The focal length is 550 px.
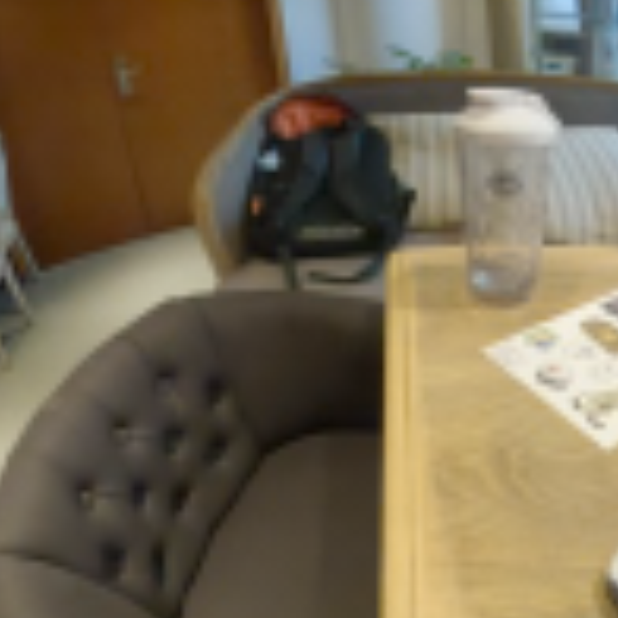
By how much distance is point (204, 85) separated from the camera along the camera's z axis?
9.756 feet

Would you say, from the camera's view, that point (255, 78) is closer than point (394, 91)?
No

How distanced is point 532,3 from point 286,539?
2579mm

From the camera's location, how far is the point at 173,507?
2.184 ft

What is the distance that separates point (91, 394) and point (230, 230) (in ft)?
2.435

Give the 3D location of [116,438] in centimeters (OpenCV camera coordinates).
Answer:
(-23.5, 14.3, 62.7)

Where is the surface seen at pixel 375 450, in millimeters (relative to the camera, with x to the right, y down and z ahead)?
(94, 201, 767)

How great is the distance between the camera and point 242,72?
9.675 feet

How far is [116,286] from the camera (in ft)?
9.017

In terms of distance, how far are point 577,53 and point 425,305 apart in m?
2.454

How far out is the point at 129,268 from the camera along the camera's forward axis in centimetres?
293.6

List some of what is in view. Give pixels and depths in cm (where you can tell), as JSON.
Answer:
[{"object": "wooden table", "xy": [526, 488], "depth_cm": 34.5}, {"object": "clear jug", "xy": [501, 211]}, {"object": "wooden door", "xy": [116, 47], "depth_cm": 280.7}, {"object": "grey tufted round armchair", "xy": [192, 476], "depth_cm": 70.9}, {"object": "printed sheet", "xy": [608, 362], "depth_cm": 44.4}, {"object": "black bag", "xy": [324, 192], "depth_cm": 130.7}]

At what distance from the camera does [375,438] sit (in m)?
0.791

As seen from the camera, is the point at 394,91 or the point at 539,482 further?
the point at 394,91

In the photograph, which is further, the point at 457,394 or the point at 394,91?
the point at 394,91

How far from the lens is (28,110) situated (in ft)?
9.631

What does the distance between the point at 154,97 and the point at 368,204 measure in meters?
2.288

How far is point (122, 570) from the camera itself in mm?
543
